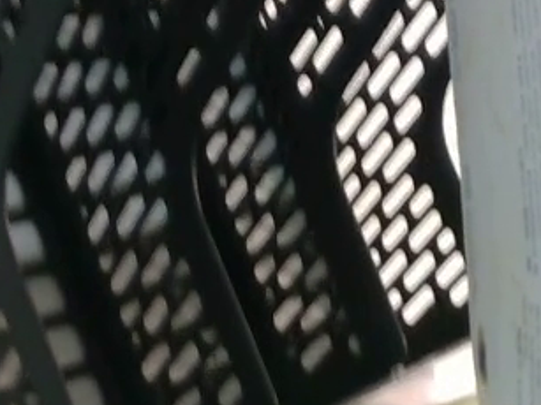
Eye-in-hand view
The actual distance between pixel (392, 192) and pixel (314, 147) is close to 0.049m.
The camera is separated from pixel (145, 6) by 0.538m.
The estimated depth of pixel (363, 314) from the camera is 0.541m.
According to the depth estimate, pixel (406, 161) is 0.535m from the camera.
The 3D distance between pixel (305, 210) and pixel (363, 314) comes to 0.061m.
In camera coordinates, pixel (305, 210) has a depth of 0.548m.
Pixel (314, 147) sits 0.561m from the camera.
